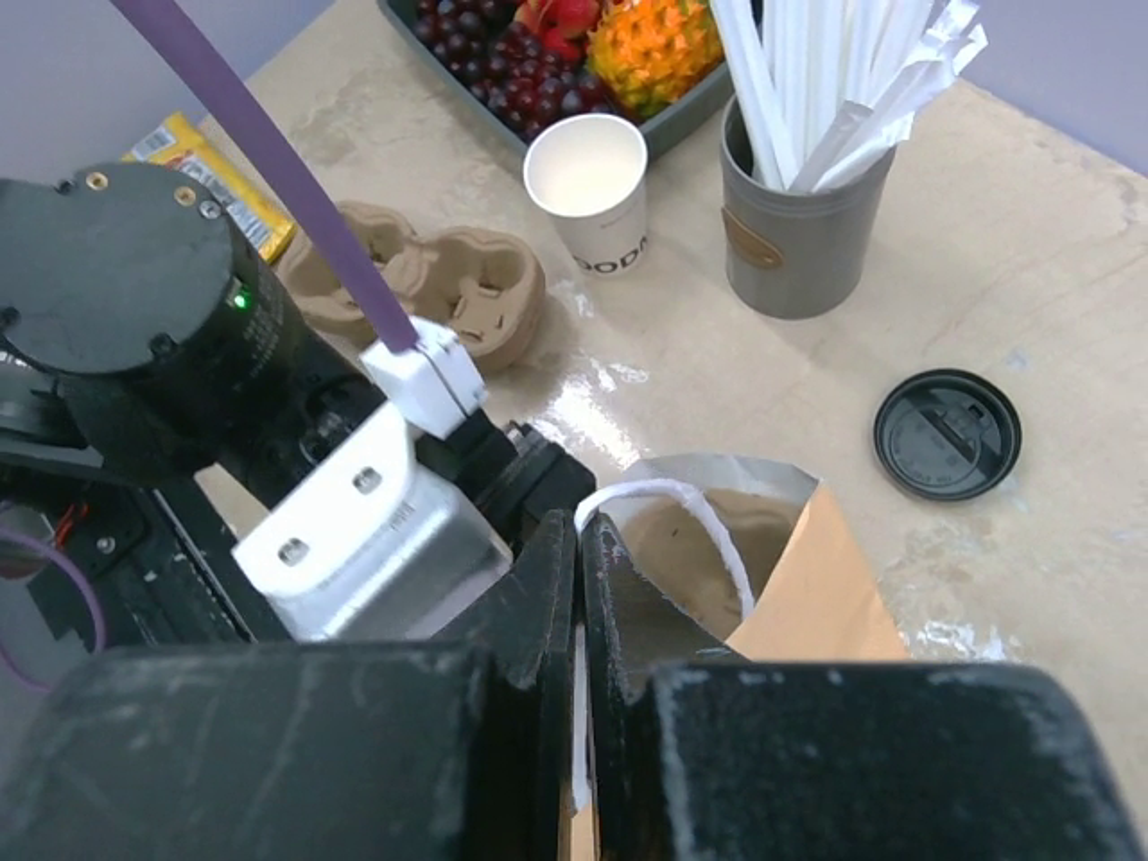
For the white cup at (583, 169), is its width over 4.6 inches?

nope

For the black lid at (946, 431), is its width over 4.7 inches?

nope

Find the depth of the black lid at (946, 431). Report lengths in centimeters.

approximately 49.2 centimeters

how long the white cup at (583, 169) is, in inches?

approximately 4.6 inches

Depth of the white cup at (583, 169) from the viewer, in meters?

approximately 0.524 meters

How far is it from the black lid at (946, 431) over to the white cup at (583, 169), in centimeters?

approximately 32.2 centimeters

